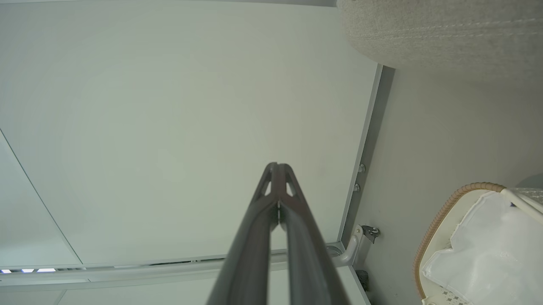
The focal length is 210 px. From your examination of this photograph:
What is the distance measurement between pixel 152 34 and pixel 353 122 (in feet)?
2.181

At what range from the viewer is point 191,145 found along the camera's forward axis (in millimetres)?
707

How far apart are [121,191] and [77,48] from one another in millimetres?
475

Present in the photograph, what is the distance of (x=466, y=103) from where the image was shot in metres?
0.473

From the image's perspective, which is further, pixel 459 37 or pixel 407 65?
pixel 407 65

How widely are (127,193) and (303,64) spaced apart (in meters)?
0.775

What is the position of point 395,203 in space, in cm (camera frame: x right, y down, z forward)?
(44.2, 12.5, 73.4)

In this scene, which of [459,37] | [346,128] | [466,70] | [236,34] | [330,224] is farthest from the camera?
[330,224]

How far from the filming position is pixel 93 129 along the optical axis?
634 millimetres

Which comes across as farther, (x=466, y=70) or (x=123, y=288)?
(x=123, y=288)

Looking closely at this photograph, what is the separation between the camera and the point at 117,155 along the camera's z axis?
2.253 ft

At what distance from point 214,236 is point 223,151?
41.2cm

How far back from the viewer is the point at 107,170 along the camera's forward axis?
27.85 inches

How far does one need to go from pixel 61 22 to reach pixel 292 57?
0.620 meters

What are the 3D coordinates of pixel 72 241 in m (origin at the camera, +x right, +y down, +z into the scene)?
(-0.879, 0.323, 0.861)

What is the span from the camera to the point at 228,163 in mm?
754

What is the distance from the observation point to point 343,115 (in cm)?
69.8

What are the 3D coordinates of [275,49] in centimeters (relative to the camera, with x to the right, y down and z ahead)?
(1.1, -34.5, 59.3)

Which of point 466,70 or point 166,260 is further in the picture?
point 166,260

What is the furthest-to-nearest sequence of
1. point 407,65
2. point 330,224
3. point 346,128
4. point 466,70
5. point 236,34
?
point 330,224, point 346,128, point 236,34, point 407,65, point 466,70

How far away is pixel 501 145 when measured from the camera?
1.322 ft

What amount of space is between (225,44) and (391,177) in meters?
0.714

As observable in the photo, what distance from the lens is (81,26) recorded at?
509 mm
